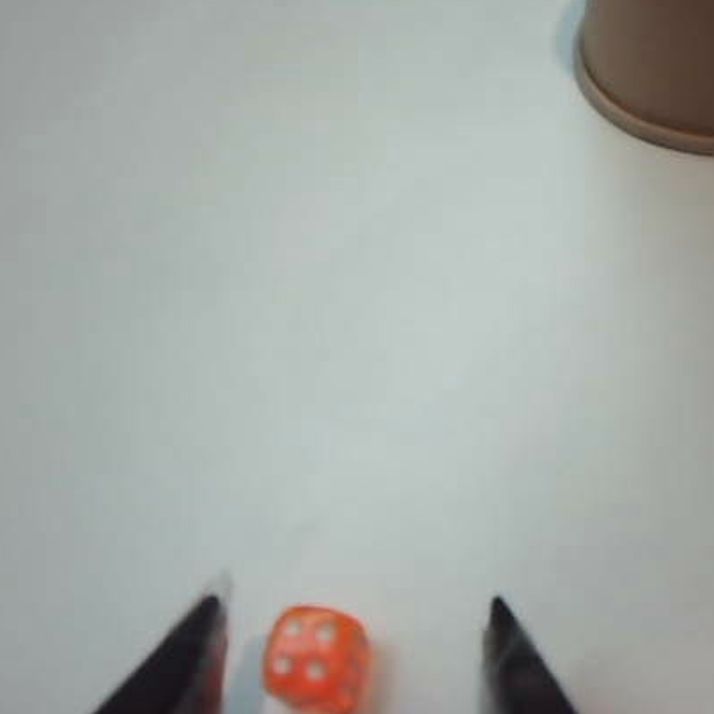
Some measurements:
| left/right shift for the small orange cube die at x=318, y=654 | Left: 0.6 cm |
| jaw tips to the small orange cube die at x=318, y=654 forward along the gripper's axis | 0.8 cm |
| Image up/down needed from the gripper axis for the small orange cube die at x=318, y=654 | Down |
